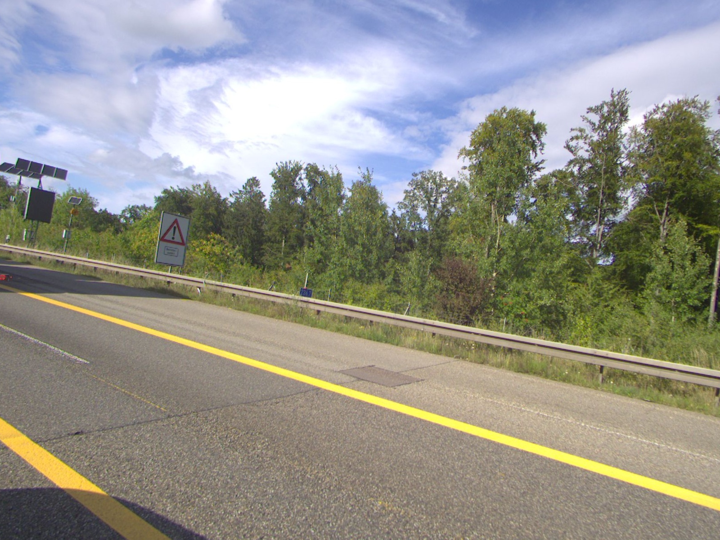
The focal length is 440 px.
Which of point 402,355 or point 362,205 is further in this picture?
point 362,205

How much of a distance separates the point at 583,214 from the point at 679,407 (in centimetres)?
4996

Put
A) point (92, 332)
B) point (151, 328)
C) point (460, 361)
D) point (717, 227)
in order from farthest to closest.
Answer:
point (717, 227)
point (460, 361)
point (151, 328)
point (92, 332)

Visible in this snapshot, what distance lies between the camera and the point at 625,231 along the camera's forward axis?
50134 millimetres

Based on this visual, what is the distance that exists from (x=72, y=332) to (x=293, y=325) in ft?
18.6

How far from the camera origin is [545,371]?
361 inches

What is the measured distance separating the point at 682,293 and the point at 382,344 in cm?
1559

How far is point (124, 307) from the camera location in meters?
11.9

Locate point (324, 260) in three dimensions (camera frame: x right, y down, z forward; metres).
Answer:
(-2.28, -0.58, 29.10)

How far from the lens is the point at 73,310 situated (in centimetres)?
1010

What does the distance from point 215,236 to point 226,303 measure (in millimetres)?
22076

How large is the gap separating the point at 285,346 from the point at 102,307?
18.2 ft

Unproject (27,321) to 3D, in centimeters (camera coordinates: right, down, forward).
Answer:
(-580, 88, 811)

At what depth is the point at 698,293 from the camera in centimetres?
1727

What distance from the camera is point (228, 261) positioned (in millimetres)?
37334

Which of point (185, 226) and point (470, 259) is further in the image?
point (470, 259)

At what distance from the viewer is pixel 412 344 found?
440 inches

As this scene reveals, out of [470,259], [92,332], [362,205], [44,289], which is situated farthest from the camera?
[362,205]

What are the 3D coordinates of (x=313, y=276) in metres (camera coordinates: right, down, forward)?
(-3.02, 0.43, 29.83)

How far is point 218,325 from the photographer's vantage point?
10.6m

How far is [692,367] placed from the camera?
26.1 ft

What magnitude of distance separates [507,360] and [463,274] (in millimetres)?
9251

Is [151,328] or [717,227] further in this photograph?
[717,227]
